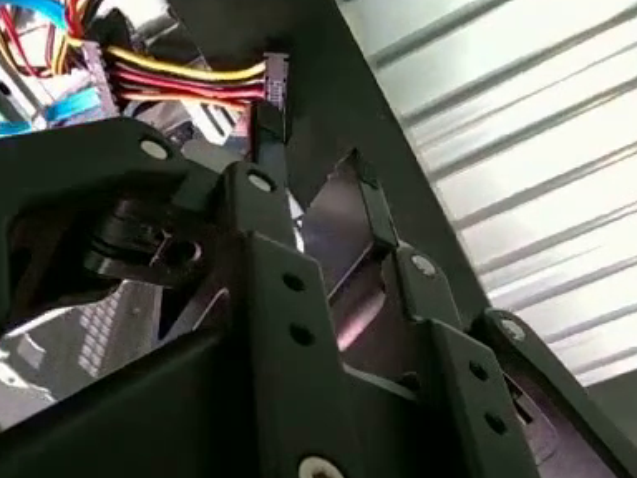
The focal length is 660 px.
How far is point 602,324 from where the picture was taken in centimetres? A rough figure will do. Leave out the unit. 46
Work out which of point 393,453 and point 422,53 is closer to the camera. point 393,453
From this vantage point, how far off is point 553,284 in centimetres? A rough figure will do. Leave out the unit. 44
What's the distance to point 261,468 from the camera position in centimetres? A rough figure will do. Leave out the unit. 7
